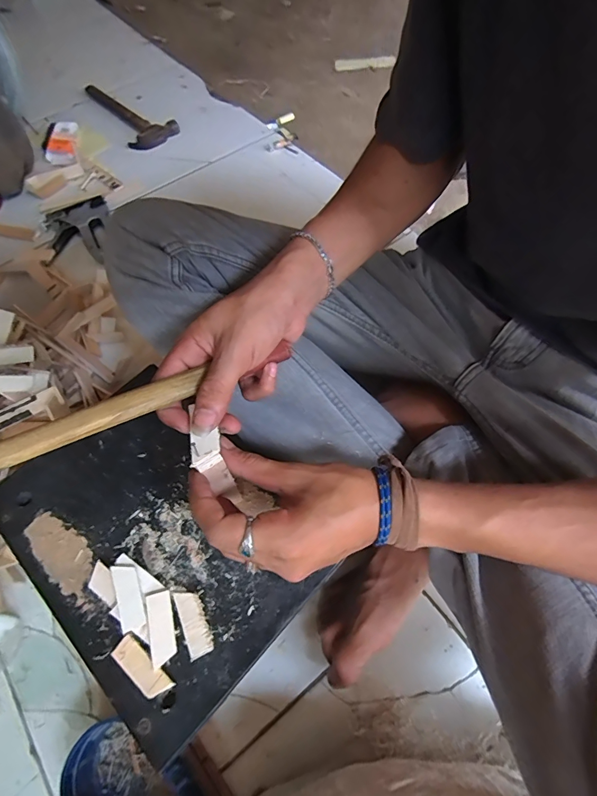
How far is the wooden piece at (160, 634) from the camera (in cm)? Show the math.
Opposite edges: (155, 592), (162, 666)
Physical size parallel to the image plane ≈ 5.8 cm
Size in pixels = sqrt((162 - 155)^2 + (666 - 592)^2) = 74 px
Focal length ≈ 400 px
Distance from the camera = focal length * physical size / size in pixels = 400 * 5.8 / 74 = 31.4 cm
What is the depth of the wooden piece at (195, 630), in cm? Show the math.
Opposite edges: (172, 591), (195, 660)
Physical size parallel to the image plane ≈ 5.8 cm
Size in pixels = sqrt((195 - 172)^2 + (660 - 591)^2) = 73 px
Distance from the camera = focal length * physical size / size in pixels = 400 * 5.8 / 73 = 31.8 cm
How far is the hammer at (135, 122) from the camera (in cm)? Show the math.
Opposite edges: (84, 91), (179, 132)
Physical size parallel to the image plane ≈ 22.9 cm
Size in pixels = sqrt((179 - 84)^2 + (132 - 91)^2) = 103 px
Distance from the camera = focal length * physical size / size in pixels = 400 * 22.9 / 103 = 88.9 cm
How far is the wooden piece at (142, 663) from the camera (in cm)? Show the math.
Opposite edges: (119, 642), (162, 693)
Physical size parallel to the image plane ≈ 5.1 cm
Size in pixels = sqrt((162 - 119)^2 + (693 - 642)^2) = 67 px
Distance from the camera = focal length * physical size / size in pixels = 400 * 5.1 / 67 = 30.4 cm
